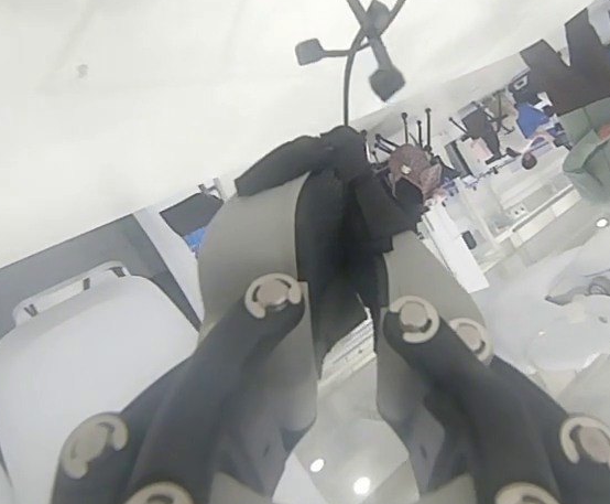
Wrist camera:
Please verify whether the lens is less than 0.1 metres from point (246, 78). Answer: No
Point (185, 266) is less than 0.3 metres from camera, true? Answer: No
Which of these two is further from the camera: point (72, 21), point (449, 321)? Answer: Point (72, 21)
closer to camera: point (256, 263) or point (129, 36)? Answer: Point (256, 263)
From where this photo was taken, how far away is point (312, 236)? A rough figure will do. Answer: 0.11 metres
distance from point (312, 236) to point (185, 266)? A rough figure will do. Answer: 0.43 metres
